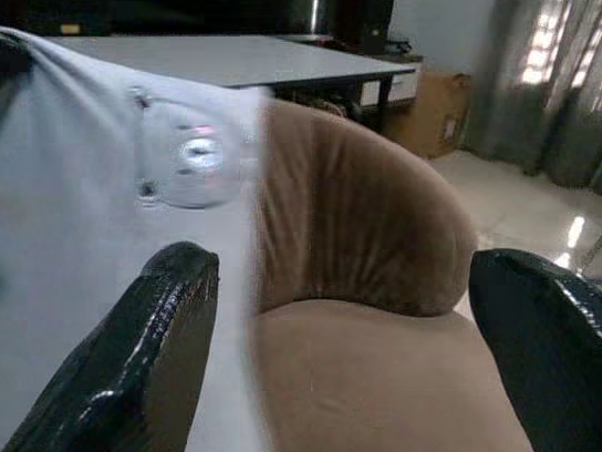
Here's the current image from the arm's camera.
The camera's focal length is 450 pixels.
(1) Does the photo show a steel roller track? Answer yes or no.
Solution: no
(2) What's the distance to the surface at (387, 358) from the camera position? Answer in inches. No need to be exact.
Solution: 25
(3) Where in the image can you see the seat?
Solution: (390, 410)
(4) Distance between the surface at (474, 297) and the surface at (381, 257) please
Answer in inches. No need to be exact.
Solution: 26
